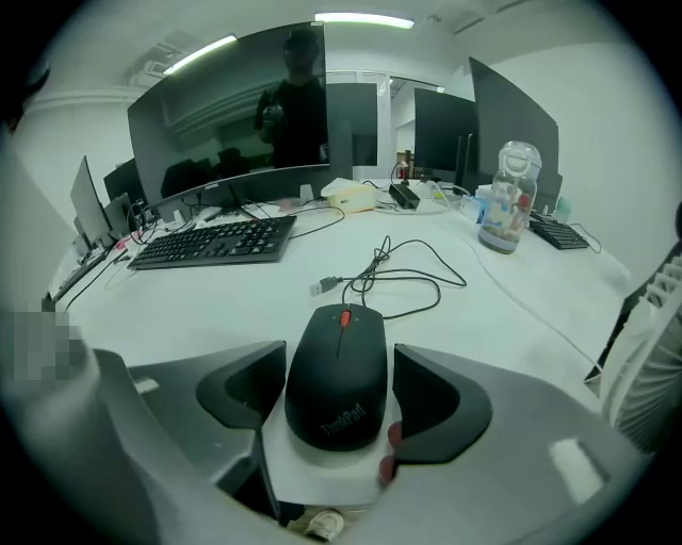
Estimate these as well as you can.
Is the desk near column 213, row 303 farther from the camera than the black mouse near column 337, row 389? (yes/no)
Yes
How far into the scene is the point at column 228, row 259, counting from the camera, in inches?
8.1 inches
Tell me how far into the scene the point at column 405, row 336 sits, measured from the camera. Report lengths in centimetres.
12.5 centimetres
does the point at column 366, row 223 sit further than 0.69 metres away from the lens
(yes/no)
No
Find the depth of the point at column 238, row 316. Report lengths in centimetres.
14.6 centimetres
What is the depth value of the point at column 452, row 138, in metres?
0.508 metres
